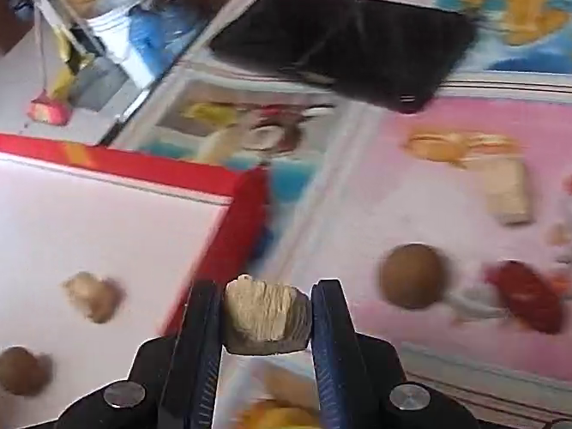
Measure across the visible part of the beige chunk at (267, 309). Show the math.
Actual size ~ 1.6 cm
Edges: (267, 282), (267, 353)
Size in pixels = 353 - 282 = 71 px
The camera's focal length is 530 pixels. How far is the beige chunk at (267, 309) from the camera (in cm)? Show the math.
Depth = focal length * actual size / size in pixels = 530 * 1.6 / 71 = 11.9 cm
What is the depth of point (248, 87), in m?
0.33
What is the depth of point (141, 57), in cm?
176.1
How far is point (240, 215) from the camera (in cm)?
22.3
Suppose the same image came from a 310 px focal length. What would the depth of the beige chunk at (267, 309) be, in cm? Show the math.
Depth = focal length * actual size / size in pixels = 310 * 1.6 / 71 = 7.0 cm
